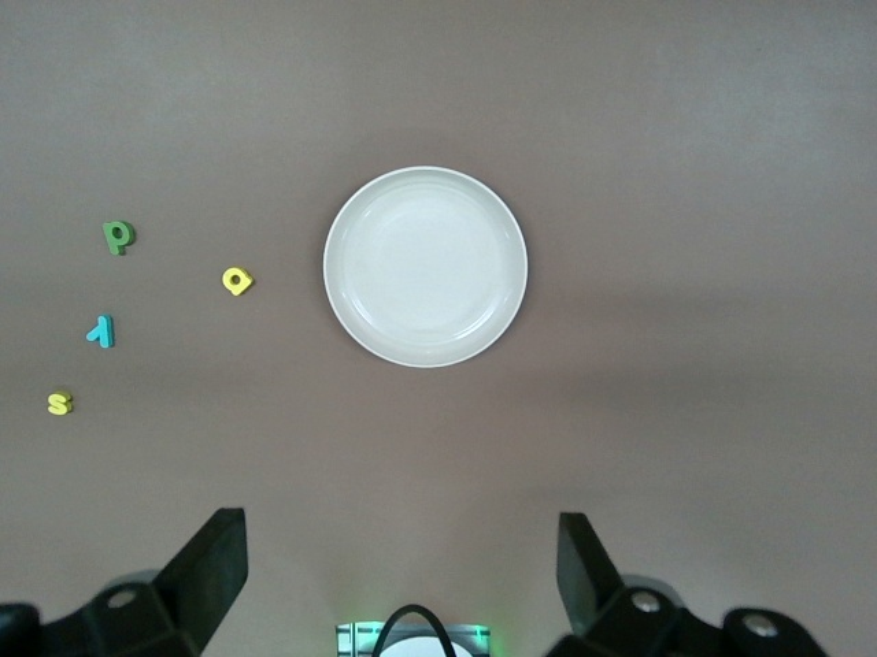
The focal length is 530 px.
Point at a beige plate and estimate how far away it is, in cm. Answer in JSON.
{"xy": [425, 266], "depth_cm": 53.6}
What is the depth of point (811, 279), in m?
0.545
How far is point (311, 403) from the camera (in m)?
0.584
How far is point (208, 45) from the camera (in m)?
0.480
